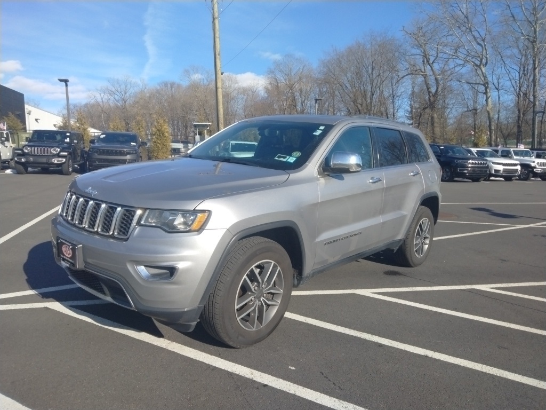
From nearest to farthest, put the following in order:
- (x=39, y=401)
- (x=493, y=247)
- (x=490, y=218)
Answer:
(x=39, y=401), (x=493, y=247), (x=490, y=218)

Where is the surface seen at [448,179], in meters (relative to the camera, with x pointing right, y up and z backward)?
(8.33, 1.20, -22.38)

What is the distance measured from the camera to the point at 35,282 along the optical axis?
514 centimetres

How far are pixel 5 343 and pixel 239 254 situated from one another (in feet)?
6.58

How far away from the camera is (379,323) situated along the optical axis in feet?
14.4

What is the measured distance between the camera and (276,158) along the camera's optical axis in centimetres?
445

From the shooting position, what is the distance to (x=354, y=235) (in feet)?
15.3

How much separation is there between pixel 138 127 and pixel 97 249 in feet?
117

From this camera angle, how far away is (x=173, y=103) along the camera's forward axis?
5634cm

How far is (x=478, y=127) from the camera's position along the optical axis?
4916cm

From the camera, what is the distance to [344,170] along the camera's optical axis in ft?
13.7

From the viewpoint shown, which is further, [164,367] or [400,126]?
[400,126]

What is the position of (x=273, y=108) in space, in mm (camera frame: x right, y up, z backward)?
(72, 8626, -42312)

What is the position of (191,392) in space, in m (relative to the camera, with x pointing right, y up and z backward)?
(-0.54, -1.24, -3.12)

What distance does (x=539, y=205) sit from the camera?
13.5m

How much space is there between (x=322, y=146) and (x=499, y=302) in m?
2.64

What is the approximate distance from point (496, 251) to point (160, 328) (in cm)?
556

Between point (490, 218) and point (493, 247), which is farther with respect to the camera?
point (490, 218)

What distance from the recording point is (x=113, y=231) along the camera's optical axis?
3381 mm

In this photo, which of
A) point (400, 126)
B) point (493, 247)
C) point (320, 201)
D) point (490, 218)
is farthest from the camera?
point (490, 218)

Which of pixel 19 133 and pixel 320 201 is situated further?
pixel 19 133

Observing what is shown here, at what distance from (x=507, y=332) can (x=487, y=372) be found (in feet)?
3.09

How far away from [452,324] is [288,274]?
1.71m
